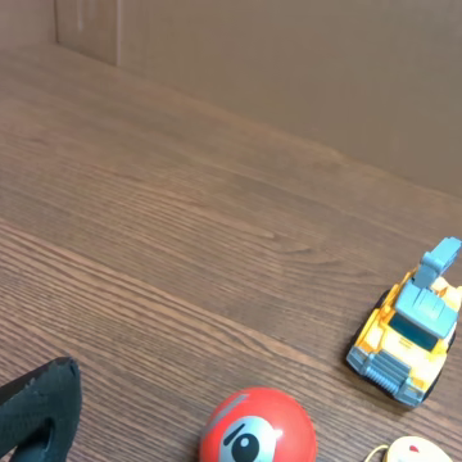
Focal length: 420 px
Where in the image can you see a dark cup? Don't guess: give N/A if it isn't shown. N/A
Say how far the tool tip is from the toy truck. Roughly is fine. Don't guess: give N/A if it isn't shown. 200 millimeters.
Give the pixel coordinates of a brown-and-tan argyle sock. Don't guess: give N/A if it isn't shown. N/A
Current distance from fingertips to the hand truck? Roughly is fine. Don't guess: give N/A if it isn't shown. N/A
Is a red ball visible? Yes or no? Yes.
